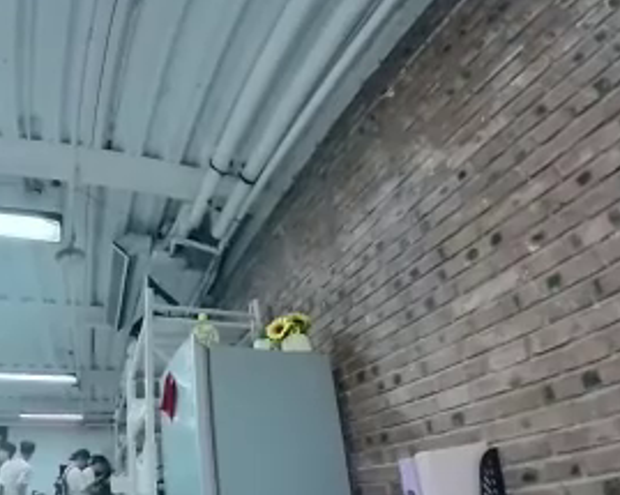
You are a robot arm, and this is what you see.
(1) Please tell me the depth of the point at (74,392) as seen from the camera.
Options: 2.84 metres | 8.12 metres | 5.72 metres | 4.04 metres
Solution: 4.04 metres
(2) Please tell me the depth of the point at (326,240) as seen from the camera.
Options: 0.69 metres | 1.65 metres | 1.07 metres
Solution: 1.65 metres
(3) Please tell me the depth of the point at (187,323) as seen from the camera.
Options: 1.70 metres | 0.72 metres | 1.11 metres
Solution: 1.70 metres
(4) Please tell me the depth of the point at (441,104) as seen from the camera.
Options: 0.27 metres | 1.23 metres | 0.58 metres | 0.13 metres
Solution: 1.23 metres
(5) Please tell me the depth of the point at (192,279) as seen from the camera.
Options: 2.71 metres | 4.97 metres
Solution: 2.71 metres
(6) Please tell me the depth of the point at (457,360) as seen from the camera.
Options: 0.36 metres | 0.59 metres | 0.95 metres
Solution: 0.95 metres
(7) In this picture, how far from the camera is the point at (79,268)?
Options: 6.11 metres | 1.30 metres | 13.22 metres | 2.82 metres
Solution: 2.82 metres
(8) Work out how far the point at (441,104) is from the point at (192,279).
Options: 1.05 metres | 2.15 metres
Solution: 2.15 metres
